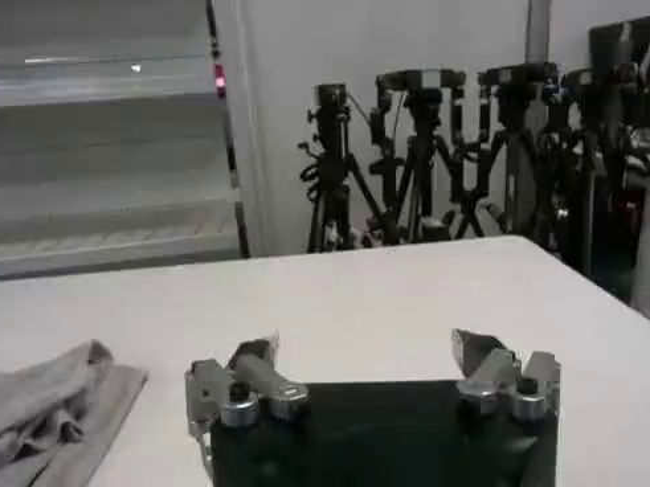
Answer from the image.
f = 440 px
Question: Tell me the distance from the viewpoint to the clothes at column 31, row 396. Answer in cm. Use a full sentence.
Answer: The photo places the clothes at column 31, row 396 at a depth of 39.5 cm.

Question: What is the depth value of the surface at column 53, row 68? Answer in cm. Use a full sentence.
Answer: The surface at column 53, row 68 lies at roughly 133.0 cm from the camera.

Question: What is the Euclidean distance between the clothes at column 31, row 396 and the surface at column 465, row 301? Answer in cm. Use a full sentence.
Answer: The 3D distance between the clothes at column 31, row 396 and the surface at column 465, row 301 comes to 44.0 cm.

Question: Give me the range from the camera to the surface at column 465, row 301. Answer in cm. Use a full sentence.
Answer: The estimated depth of the surface at column 465, row 301 from the camera is 50.7 cm.

